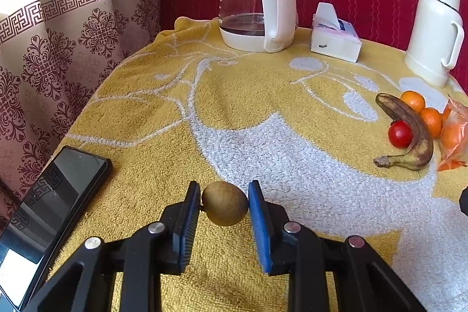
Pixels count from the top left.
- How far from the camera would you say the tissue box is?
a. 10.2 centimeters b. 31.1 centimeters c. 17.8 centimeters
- b
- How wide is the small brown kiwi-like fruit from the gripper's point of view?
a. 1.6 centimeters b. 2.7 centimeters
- b
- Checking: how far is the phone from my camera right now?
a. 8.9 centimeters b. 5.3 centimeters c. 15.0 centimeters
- c
